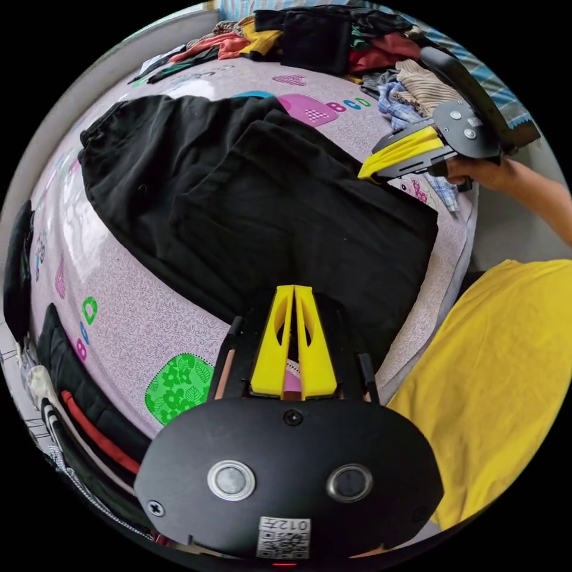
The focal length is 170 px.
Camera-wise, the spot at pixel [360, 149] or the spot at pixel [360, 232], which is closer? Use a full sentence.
Between the spot at pixel [360, 149] and the spot at pixel [360, 232], the one that comes first in depth is the spot at pixel [360, 232].

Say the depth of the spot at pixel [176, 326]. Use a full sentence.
The spot at pixel [176, 326] lies at roughly 18.5 cm from the camera.

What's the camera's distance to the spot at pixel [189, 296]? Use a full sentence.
The spot at pixel [189, 296] has a depth from the camera of 17.9 cm.

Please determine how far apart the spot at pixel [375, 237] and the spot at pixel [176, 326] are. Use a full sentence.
From the spot at pixel [375, 237] to the spot at pixel [176, 326] it is 28.4 cm.

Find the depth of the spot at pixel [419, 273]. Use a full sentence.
From the lens, the spot at pixel [419, 273] is about 19.1 cm away.

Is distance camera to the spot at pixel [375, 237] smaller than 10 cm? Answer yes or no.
No.

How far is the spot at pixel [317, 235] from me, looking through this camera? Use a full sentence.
The spot at pixel [317, 235] appears at a camera distance of 19.3 cm.

